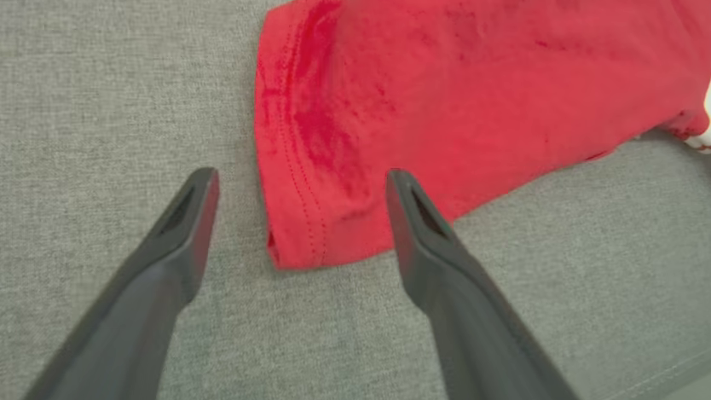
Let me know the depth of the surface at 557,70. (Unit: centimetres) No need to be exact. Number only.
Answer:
23
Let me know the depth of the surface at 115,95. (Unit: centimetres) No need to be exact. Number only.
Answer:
15
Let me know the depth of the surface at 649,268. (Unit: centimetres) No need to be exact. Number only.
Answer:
24
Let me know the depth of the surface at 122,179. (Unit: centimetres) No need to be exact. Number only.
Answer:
14
